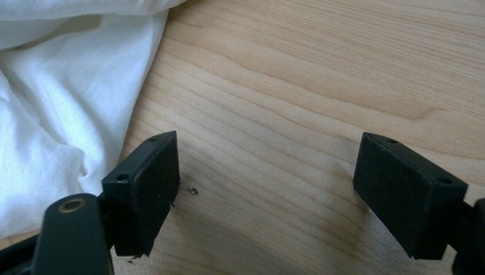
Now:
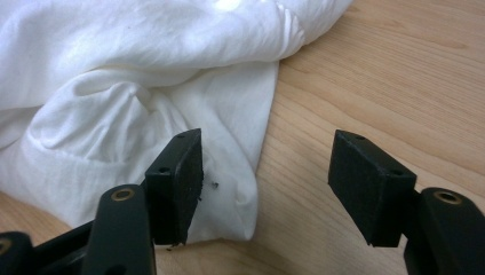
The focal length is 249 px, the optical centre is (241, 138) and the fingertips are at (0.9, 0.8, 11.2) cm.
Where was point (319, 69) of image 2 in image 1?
[216, 21]
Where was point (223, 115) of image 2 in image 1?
[76, 81]
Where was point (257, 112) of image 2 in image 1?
[128, 75]
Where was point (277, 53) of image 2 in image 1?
[156, 3]
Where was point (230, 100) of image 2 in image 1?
[92, 63]
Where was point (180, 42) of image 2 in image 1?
out of view
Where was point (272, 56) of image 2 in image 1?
[151, 8]
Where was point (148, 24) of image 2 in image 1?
out of view
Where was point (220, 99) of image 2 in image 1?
[75, 63]
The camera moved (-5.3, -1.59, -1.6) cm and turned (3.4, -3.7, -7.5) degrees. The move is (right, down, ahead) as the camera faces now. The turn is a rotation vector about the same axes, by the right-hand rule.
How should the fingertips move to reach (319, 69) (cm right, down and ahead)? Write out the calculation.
Same point in image 1: (216, 21)
Lens distortion: small
Corrected for the turn = (216, 21) rotated by (-3.4, 3.7, 7.5) degrees = (247, 38)
Shift in x = 247 - 319 = -72 px
Pixels from centre = 247 - 241 = 6 px
Depth = (focal length * move right - pixels from centre * move ahead) / shift = (249 * (-5.3) - 6 * (-1.6)) / (-72) = (-1319.7 - (-9.6)) / (-72) = -1310.1 / (-72) = 18.2 cm
Right of the camera = (x - centre x) * depth / focal length = (319 - 241) * 18.2 / 249 = 5.7 cm
Down from the camera = (y - centre y) * depth / focal length = (69 - 138) * 18.2 / 249 = -5.0 cm
Offset = (right, down, depth) - fingertips = (5.7, -5.0, 18.2) - (0.9, 0.8, 11.2) = (4.8, -5.8, 7.0) cm
Between the fingers? no
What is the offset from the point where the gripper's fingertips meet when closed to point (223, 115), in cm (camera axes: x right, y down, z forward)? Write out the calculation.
Same point in image 1: (76, 81)
Lens distortion: small
Corrected for the turn = (76, 81) rotated by (-3.4, 3.7, 7.5) degrees = (108, 79)
Shift in x = 108 - 223 = -115 px
Pixels from centre = 108 - 241 = -133 px
Depth = (focal length * move right - pixels from centre * move ahead) / shift = (249 * (-5.3) - (-133) * (-1.6)) / (-115) = (-1319.7 - 212.8) / (-115) = -1532.5 / (-115) = 13.3 cm
Right of the camera = (x - centre x) * depth / focal length = (223 - 241) * 13.3 / 249 = -1.0 cm
Down from the camera = (y - centre y) * depth / focal length = (115 - 138) * 13.3 / 249 = -1.2 cm
Offset = (right, down, depth) - fingertips = (-1.0, -1.2, 13.3) - (0.9, 0.8, 11.2) = (-1.9, -2.0, 2.1) cm
Between the fingers? no
